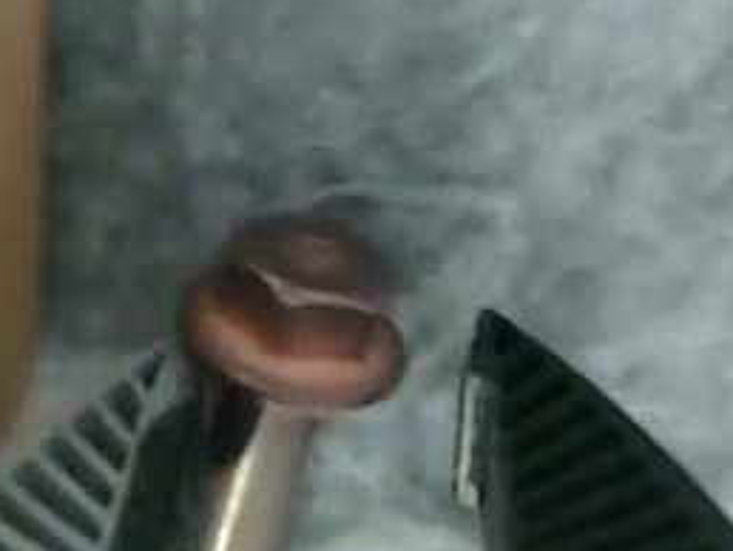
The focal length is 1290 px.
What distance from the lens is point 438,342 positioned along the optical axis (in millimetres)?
138

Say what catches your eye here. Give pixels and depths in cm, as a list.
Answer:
- copper bolt (288, 319): 11.4 cm

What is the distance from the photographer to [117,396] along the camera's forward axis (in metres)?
0.115

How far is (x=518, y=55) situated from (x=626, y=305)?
0.098ft

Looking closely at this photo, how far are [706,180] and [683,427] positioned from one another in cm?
2.9

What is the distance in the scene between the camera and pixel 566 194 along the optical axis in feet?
0.428

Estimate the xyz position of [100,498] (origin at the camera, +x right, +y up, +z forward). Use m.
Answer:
(-0.022, -0.018, 0.106)

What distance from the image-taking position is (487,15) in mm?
122

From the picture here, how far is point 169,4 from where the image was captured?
0.123 metres

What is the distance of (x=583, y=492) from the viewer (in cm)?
10.5

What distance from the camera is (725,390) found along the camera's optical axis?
14.0cm

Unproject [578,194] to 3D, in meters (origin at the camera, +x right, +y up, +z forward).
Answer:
(0.021, 0.008, 0.130)

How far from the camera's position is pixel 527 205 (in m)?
0.131

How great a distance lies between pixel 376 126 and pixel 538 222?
0.77 inches

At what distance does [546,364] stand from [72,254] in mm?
51
